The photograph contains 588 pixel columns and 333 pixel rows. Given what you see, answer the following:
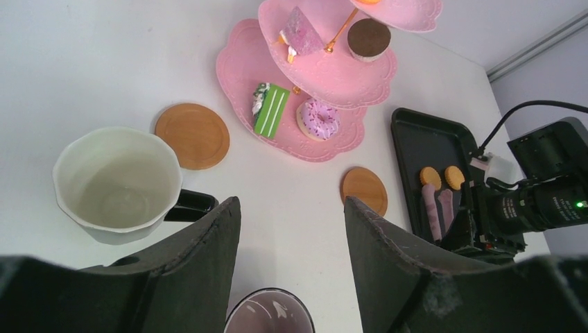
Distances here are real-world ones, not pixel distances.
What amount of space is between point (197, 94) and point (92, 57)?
126mm

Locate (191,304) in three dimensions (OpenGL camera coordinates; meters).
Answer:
(-0.027, -0.036, -0.078)

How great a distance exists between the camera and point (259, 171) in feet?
1.318

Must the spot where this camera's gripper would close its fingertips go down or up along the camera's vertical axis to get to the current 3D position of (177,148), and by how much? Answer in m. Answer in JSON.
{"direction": "up", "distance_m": 0.041}

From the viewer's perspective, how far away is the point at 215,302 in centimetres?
10.1

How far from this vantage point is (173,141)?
0.357 metres

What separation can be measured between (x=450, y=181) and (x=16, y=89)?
0.657 metres

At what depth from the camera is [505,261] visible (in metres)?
0.414

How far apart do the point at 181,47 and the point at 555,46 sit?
2.987ft

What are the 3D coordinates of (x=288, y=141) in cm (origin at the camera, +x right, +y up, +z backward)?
(-1.0, 3.9, -43.3)

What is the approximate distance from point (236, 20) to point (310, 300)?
434mm

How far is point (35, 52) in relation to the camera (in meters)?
0.327

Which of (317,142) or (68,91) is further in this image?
(317,142)

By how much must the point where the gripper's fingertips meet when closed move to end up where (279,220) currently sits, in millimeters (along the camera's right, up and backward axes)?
(-20, -51, -239)

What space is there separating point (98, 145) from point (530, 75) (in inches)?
39.67

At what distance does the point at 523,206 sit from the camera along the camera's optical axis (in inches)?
14.62

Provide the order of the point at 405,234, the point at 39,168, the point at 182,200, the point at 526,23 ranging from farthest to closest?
the point at 526,23, the point at 39,168, the point at 182,200, the point at 405,234

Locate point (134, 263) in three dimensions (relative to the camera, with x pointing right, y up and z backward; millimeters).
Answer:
(-38, -22, -70)

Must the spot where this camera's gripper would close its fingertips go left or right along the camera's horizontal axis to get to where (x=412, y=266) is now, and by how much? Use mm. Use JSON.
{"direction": "right", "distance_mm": 28}

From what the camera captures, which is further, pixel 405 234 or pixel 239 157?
pixel 239 157

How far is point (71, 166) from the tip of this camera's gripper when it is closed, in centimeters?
17.7

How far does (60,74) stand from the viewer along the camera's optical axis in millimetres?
330

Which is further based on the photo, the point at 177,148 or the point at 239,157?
the point at 239,157

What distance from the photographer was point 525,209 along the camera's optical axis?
1.208 ft

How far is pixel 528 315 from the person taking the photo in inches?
1.48

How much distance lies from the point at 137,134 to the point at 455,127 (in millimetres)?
630

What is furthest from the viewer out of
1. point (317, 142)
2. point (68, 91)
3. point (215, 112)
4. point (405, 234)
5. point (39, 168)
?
point (317, 142)
